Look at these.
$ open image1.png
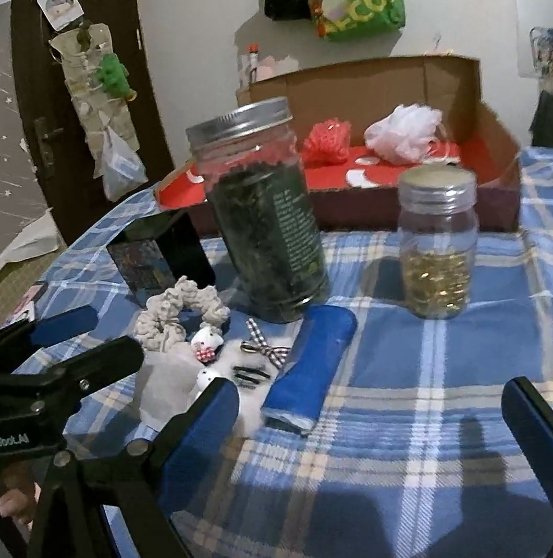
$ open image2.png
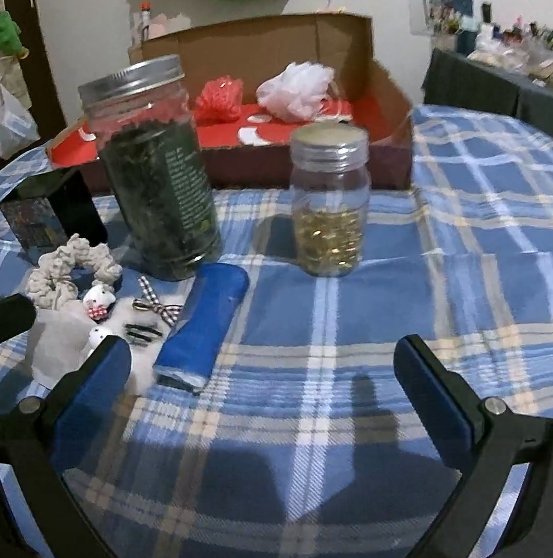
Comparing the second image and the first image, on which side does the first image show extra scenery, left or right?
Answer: left
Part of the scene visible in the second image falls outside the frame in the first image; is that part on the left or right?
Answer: right
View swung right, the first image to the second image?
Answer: yes
